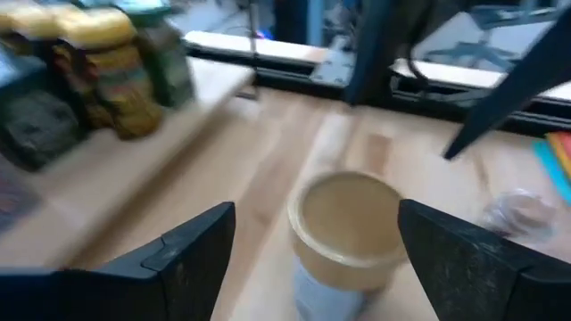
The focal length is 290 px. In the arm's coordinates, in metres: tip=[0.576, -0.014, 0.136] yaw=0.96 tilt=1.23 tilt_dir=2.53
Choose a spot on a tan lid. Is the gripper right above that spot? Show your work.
Tan lid: at (98, 28)
Spot straight below the gripper: (310, 252)
Offset right in the picture ≈ -0.158 m
Offset up in the picture ≈ 0.165 m
Picture right, in the arm's axes = (cos(yaw), sin(yaw)) = (cos(0.96), sin(0.96)) = (0.574, 0.819)
Picture up, in the arm's axes = (-sin(yaw), cos(yaw)) = (-0.819, 0.574)
Move = offset right × picture right + offset up × picture up = -0.158 × (0.574, 0.819) + 0.165 × (-0.819, 0.574) = (-0.226, -0.035) m
Target = tip + move = (0.576, -0.014) + (-0.226, -0.035) = (0.350, -0.049) m
Length of the move = √((-0.226)² + (-0.035)²) = 0.229 m
Lined up (within 0.02 m)? 0.229 ≥ 0.02, so no
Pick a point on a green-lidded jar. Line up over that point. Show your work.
Green-lidded jar: at (159, 39)
Spot straight below the gripper: (310, 252)
Offset right in the picture ≈ -0.133 m
Offset up in the picture ≈ 0.212 m
Picture right, in the arm's axes = (cos(yaw), sin(yaw)) = (cos(0.96), sin(0.96)) = (0.574, 0.819)
Picture up, in the arm's axes = (-sin(yaw), cos(yaw)) = (-0.819, 0.574)
Move = offset right × picture right + offset up × picture up = -0.133 × (0.574, 0.819) + 0.212 × (-0.819, 0.574) = (-0.250, 0.013) m
Target = tip + move = (0.576, -0.014) + (-0.250, 0.013) = (0.326, -0.001) m
Length of the move = √((-0.250)² + 0.013²) = 0.250 m
Lined up already (within 0.02 m)? 0.250 ≥ 0.02, so no
